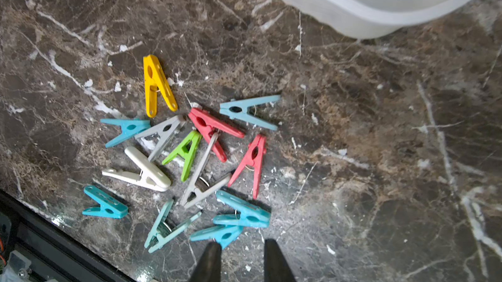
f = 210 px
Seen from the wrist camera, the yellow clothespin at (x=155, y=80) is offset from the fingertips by 8.6 cm to the left.
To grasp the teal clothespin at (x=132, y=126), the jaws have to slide left.
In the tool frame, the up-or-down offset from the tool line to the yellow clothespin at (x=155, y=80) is 3.8 cm up.
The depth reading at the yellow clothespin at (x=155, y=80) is 20.6 cm.
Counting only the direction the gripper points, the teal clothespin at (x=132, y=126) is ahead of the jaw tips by 13.6 cm.
